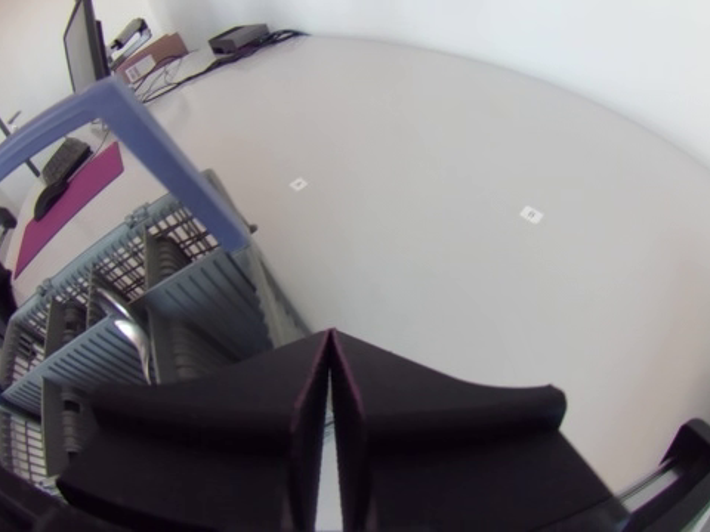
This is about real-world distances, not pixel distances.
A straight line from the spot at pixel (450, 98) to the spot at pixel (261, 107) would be 12 in long.
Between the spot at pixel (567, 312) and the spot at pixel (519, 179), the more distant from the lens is the spot at pixel (519, 179).
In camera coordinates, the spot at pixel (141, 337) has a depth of 5 in.
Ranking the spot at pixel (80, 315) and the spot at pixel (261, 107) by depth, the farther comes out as the spot at pixel (261, 107).
